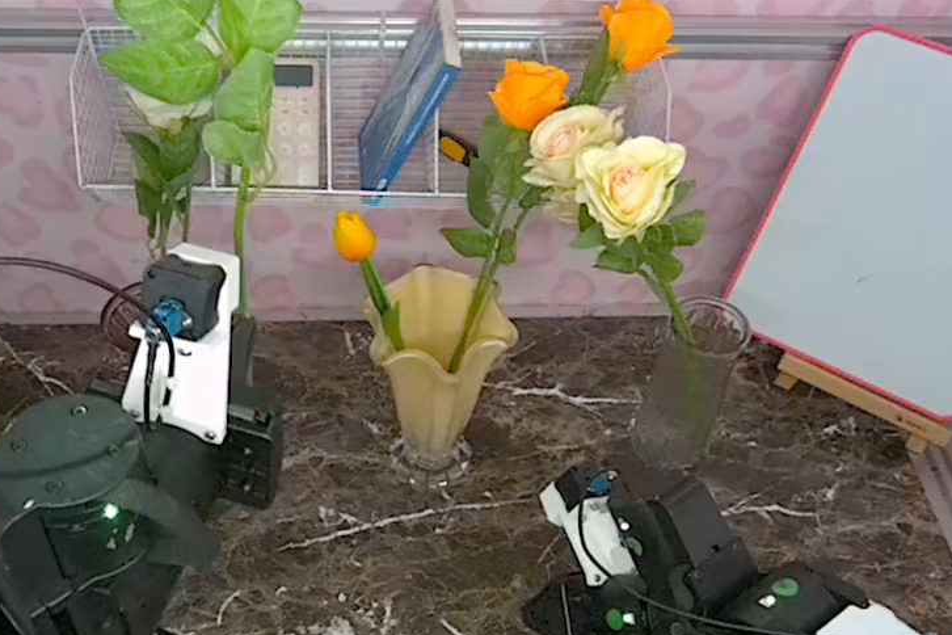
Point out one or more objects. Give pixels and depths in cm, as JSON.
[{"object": "wooden easel stand", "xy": [918, 432], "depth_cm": 108.0}, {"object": "clear glass vase", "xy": [706, 332], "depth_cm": 100.2}, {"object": "yellow flower-shaped vase", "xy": [432, 395], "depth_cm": 94.0}, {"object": "blue book", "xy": [404, 113], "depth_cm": 91.2}, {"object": "pink-framed whiteboard", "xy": [915, 231], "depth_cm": 92.6}]
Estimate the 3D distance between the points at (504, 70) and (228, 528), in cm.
53.7
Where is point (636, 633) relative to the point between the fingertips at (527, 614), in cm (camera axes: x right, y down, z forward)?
5.7, -1.6, -13.1
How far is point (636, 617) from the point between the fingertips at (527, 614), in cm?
14.8
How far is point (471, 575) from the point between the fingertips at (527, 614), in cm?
16.7
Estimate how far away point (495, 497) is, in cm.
106.4
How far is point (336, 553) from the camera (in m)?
1.021
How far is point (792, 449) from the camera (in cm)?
110.5
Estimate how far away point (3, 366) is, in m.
1.198
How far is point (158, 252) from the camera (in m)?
0.936
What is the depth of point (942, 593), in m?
0.982
